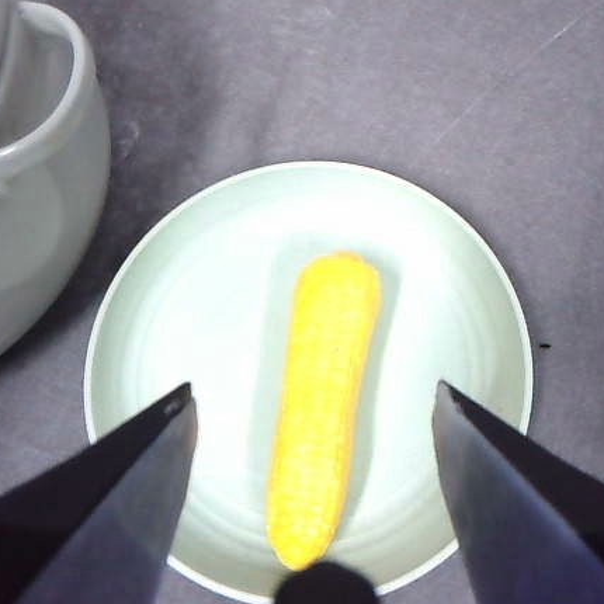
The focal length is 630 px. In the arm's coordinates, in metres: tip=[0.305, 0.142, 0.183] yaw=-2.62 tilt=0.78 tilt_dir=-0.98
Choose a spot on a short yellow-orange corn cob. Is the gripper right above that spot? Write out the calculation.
Short yellow-orange corn cob: at (323, 405)
Going straight down, the gripper lands at: (334, 472)
Error right in the picture: about -0.005 m
Error up in the picture: about 0.026 m
Picture right, in the arm's axes = (cos(yaw), sin(yaw)) = (cos(-2.62), sin(-2.62)) = (-0.867, -0.498)
Picture up, in the arm's axes = (-sin(yaw), cos(yaw)) = (0.498, -0.867)
Move = error right * picture right + error up * picture up = -0.005 * (-0.867, -0.498) + 0.026 * (0.498, -0.867) = (0.017, -0.020) m
Target = tip + move = (0.305, 0.142) + (0.017, -0.020) = (0.322, 0.122) m
Distance to move = sqrt(0.017^2 + (-0.020)^2) = 0.026 m
Lined up (within 0.02 m)? 0.026 >= 0.02, so no
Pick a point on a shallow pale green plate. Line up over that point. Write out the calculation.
Shallow pale green plate: at (191, 306)
Going straight down, the gripper lands at: (334, 472)
Error right in the picture: about -0.073 m
Error up in the picture: about 0.082 m
Picture right, in the arm's axes = (cos(yaw), sin(yaw)) = (cos(-2.62), sin(-2.62)) = (-0.867, -0.498)
Picture up, in the arm's axes = (-sin(yaw), cos(yaw)) = (0.498, -0.867)
Move = error right * picture right + error up * picture up = -0.073 * (-0.867, -0.498) + 0.082 * (0.498, -0.867) = (0.104, -0.035) m
Target = tip + move = (0.305, 0.142) + (0.104, -0.035) = (0.409, 0.107) m
Distance to move = sqrt(0.104^2 + (-0.035)^2) = 0.110 m
Lined up to begin with (within 0.02 m)? 0.110 >= 0.02, so no
